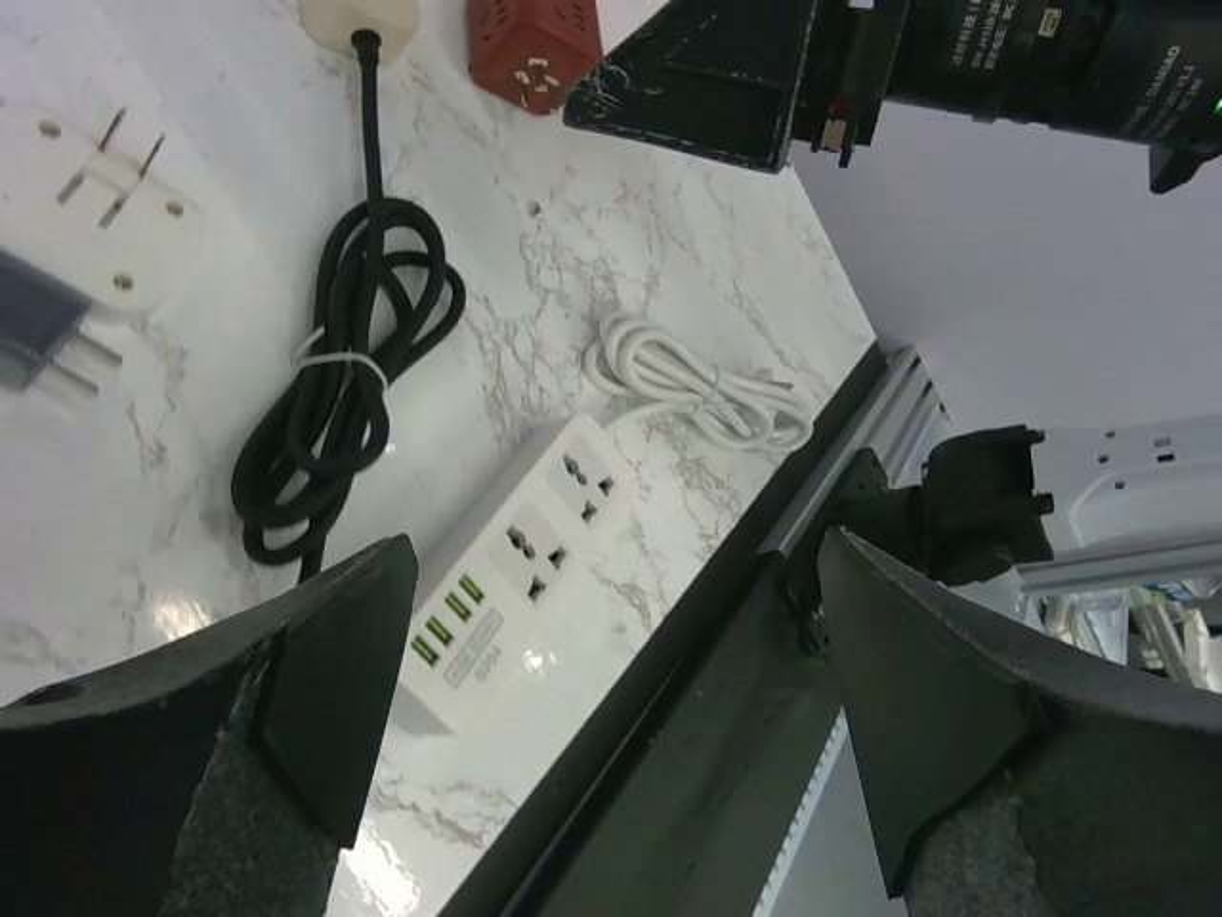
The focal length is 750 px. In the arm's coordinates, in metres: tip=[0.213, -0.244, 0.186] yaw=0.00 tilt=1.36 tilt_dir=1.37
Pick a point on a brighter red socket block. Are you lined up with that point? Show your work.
Brighter red socket block: pixel (531, 46)
Spot straight below the gripper: (287, 654)
Offset right in the picture ≈ 0.055 m
Offset up in the picture ≈ 0.313 m
Picture right, in the arm's axes = (cos(yaw), sin(yaw)) = (cos(0.00), sin(0.00)) = (1.000, 0.000)
Picture up, in the arm's axes = (-sin(yaw), cos(yaw)) = (0.000, 1.000)
Move = offset right * picture right + offset up * picture up = 0.055 * (1.000, 0.000) + 0.313 * (0.000, 1.000) = (0.055, 0.313) m
Target = tip + move = (0.213, -0.244) + (0.055, 0.313) = (0.268, 0.069) m
Distance to move = sqrt(0.055^2 + 0.313^2) = 0.318 m
Lined up (within 0.02 m)? 0.318 >= 0.02, so no
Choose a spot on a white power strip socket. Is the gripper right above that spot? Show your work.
White power strip socket: pixel (493, 581)
Spot straight below the gripper: (287, 654)
Offset right in the picture ≈ 0.067 m
Offset up in the picture ≈ 0.033 m
Picture right, in the arm's axes = (cos(yaw), sin(yaw)) = (cos(0.00), sin(0.00)) = (1.000, 0.000)
Picture up, in the arm's axes = (-sin(yaw), cos(yaw)) = (0.000, 1.000)
Move = offset right * picture right + offset up * picture up = 0.067 * (1.000, 0.000) + 0.033 * (0.000, 1.000) = (0.067, 0.033) m
Target = tip + move = (0.213, -0.244) + (0.067, 0.033) = (0.280, -0.211) m
Distance to move = sqrt(0.067^2 + 0.033^2) = 0.075 m
Lined up (within 0.02 m)? 0.075 >= 0.02, so no
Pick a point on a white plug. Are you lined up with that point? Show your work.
White plug: pixel (401, 27)
Spot straight below the gripper: (287, 654)
Offset right in the picture ≈ -0.010 m, after correcting for the viewing angle (in raw pixels, the point is right of the landing spot)
Offset up in the picture ≈ 0.282 m
Picture right, in the arm's axes = (cos(yaw), sin(yaw)) = (cos(0.00), sin(0.00)) = (1.000, 0.000)
Picture up, in the arm's axes = (-sin(yaw), cos(yaw)) = (0.000, 1.000)
Move = offset right * picture right + offset up * picture up = -0.010 * (1.000, 0.000) + 0.282 * (0.000, 1.000) = (-0.010, 0.282) m
Target = tip + move = (0.213, -0.244) + (-0.010, 0.282) = (0.203, 0.038) m
Distance to move = sqrt((-0.010)^2 + 0.282^2) = 0.282 m
Lined up (within 0.02 m)? 0.282 >= 0.02, so no
